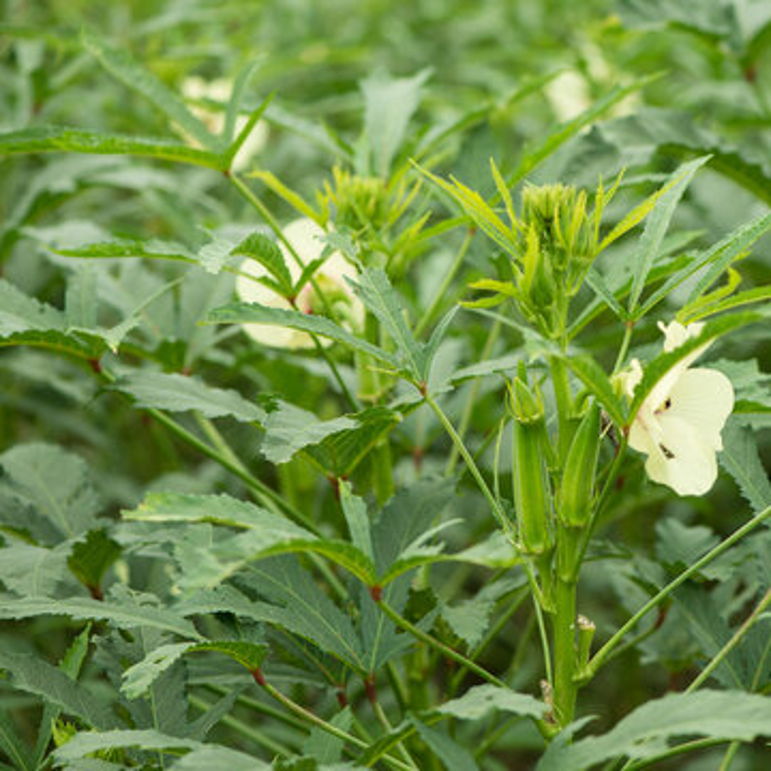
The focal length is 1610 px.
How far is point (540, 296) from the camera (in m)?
0.98
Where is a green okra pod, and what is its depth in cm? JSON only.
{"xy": [581, 472], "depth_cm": 98.9}
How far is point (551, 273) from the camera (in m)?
0.98
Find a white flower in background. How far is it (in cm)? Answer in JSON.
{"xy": [682, 416], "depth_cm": 102.1}
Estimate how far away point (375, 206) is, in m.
1.18
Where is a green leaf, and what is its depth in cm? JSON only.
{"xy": [243, 545], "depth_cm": 87.0}
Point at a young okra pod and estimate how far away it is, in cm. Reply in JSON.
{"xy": [530, 467], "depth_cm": 99.5}
